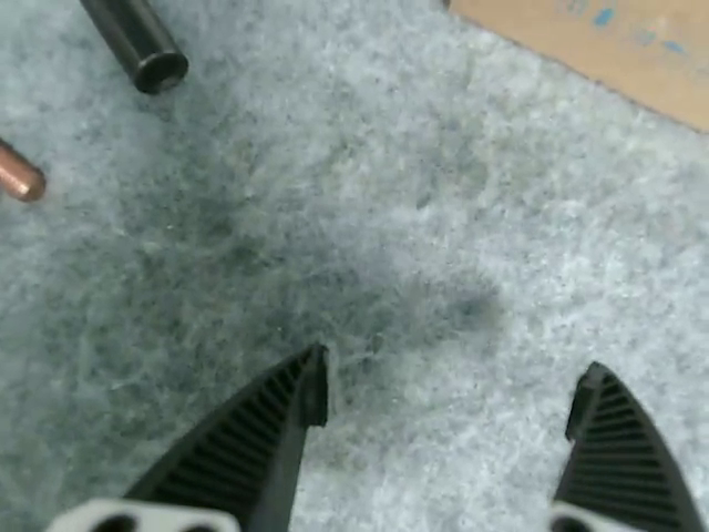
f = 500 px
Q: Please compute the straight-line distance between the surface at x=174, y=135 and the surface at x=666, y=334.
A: ~16.4 centimetres
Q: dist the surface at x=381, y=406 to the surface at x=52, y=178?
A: ~11.7 centimetres
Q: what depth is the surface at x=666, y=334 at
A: ~15.6 centimetres
